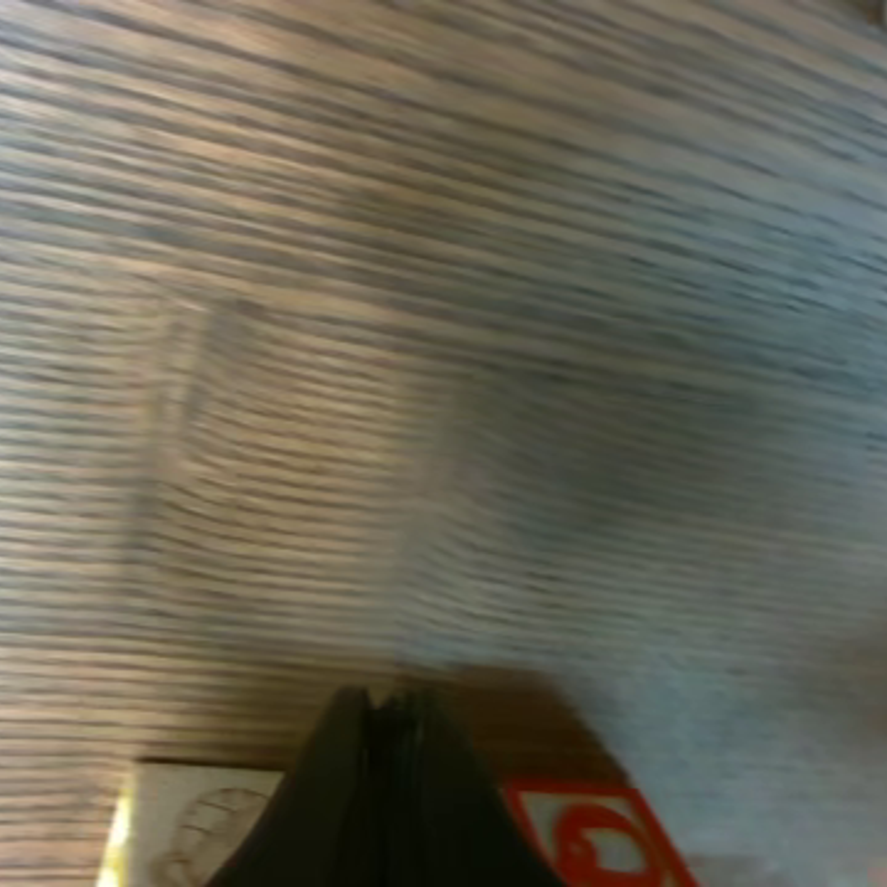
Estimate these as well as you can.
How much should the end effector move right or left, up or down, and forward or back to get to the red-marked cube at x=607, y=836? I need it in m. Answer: Estimate: 0.036 m right, 0.046 m down and 0.021 m forward.
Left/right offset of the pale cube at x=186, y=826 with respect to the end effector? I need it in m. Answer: For the pale cube at x=186, y=826: 0.029 m left.
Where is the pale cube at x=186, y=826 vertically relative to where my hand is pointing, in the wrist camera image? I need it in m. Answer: Should be 0.026 m down.
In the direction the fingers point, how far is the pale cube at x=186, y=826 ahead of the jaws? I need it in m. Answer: 0.007 m along the approach axis.
